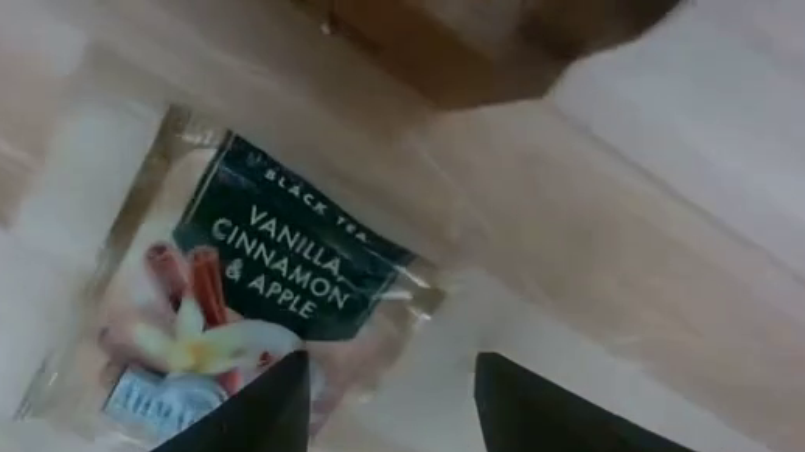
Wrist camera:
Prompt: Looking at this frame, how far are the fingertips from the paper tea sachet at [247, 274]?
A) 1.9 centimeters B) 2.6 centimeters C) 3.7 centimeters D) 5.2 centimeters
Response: C

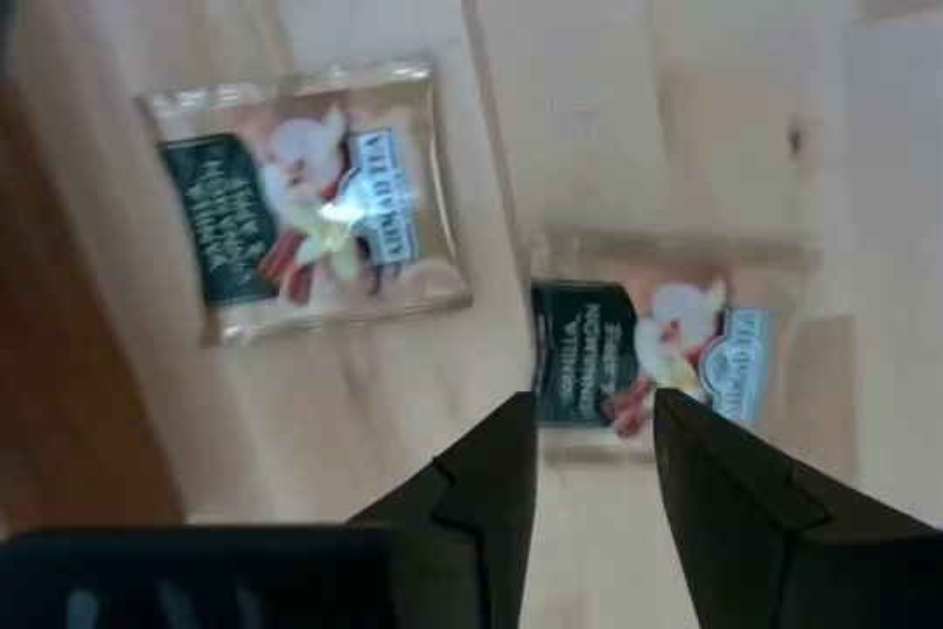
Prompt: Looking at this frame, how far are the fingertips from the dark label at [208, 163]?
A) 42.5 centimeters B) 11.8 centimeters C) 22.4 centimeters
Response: B

